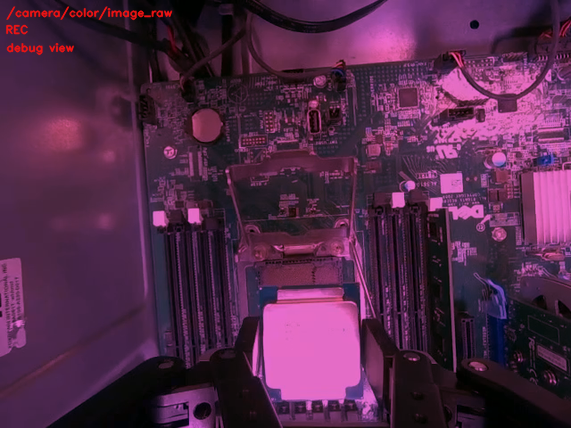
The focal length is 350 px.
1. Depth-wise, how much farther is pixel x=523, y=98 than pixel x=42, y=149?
About 0.075 meters
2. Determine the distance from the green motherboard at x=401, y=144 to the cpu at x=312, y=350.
About 0.134 meters
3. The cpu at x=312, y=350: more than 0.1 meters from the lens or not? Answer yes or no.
Yes
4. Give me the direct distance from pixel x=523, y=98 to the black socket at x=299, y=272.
About 0.169 meters
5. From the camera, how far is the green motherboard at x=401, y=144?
About 0.210 meters
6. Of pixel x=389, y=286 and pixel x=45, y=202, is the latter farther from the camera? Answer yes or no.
No
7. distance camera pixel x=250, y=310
About 0.216 meters
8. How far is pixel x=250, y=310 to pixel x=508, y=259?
About 0.159 meters
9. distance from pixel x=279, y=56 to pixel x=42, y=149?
About 0.151 meters
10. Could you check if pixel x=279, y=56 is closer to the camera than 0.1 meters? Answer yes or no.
No
